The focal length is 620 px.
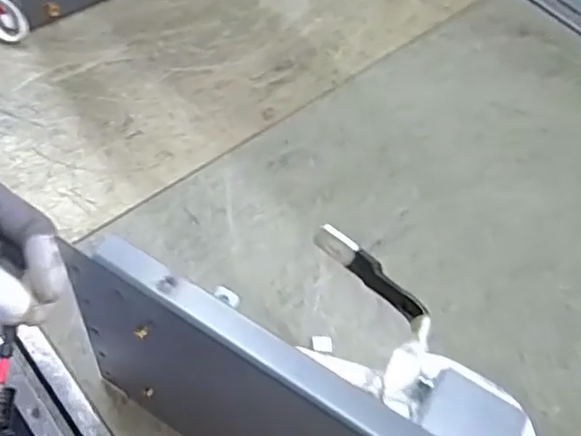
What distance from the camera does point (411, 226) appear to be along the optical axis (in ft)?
1.736

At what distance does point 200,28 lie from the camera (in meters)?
0.614

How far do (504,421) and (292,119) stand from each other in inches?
13.33

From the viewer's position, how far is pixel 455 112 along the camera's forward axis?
60.5cm

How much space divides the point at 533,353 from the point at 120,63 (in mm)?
428

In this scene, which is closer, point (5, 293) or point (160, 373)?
point (5, 293)

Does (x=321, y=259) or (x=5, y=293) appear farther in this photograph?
(x=321, y=259)

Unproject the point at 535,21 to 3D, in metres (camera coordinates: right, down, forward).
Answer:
(0.253, -0.205, 0.691)

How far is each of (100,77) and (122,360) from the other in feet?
0.971

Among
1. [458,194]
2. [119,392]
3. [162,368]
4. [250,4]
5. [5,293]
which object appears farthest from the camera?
[250,4]

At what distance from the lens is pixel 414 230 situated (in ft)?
1.729

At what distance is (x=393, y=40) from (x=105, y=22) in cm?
28.7

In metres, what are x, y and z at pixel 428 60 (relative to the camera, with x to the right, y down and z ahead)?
(0.135, -0.157, 0.642)

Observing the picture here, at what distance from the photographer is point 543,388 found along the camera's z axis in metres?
0.478

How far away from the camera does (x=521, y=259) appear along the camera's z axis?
1.731 feet

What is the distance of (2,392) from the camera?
0.289m

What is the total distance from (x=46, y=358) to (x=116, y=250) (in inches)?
8.33

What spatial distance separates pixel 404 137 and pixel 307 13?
172 millimetres

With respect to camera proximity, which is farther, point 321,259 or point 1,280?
point 321,259

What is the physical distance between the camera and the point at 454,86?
2.045 feet

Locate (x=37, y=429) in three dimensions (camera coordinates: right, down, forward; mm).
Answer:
(-169, 141, 399)

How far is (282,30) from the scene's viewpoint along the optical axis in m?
0.628

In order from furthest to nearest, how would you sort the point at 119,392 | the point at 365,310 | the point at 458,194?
1. the point at 458,194
2. the point at 365,310
3. the point at 119,392
